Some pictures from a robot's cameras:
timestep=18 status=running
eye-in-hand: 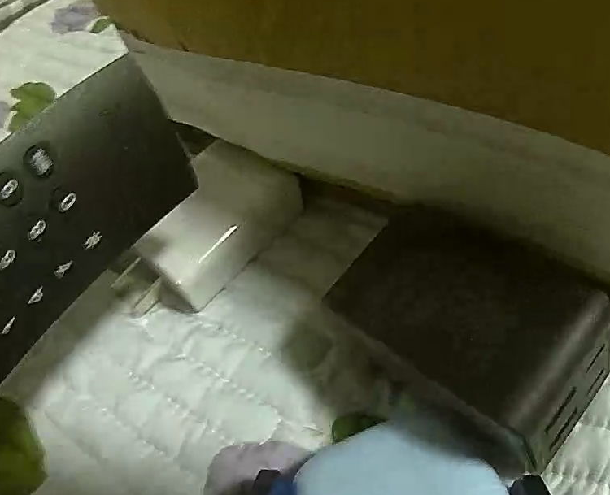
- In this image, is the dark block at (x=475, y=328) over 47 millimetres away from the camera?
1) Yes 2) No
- 1)
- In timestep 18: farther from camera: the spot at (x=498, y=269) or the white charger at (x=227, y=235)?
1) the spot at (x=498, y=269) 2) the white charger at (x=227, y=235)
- 2)
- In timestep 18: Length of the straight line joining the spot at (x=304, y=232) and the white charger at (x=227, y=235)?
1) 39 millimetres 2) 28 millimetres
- 2)
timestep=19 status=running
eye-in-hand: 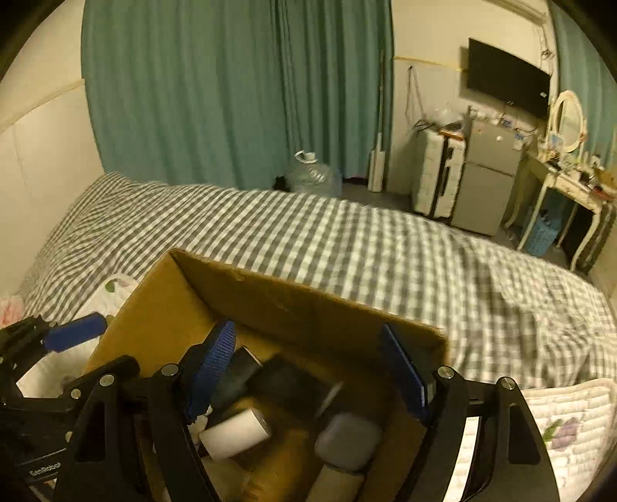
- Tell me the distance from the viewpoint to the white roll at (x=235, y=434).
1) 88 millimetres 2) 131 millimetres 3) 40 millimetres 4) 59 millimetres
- 2)
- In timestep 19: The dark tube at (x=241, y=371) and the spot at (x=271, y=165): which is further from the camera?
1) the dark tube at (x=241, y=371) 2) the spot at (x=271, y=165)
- 2)
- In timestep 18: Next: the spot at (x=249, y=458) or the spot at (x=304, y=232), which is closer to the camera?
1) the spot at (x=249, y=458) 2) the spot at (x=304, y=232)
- 1)
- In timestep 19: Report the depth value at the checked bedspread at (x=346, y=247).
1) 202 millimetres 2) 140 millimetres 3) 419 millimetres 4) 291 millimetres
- 4)
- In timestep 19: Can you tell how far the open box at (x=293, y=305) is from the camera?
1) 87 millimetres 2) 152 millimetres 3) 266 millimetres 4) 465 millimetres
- 2)
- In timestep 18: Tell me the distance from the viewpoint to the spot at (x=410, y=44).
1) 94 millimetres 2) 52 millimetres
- 1)
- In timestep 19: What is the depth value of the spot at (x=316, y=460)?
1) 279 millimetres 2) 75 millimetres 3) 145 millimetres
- 3)
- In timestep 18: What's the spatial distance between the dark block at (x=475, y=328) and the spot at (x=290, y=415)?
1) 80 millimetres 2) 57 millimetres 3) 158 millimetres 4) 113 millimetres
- 2)
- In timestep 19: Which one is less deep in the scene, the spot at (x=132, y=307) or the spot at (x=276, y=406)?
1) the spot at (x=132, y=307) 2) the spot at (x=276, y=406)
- 1)
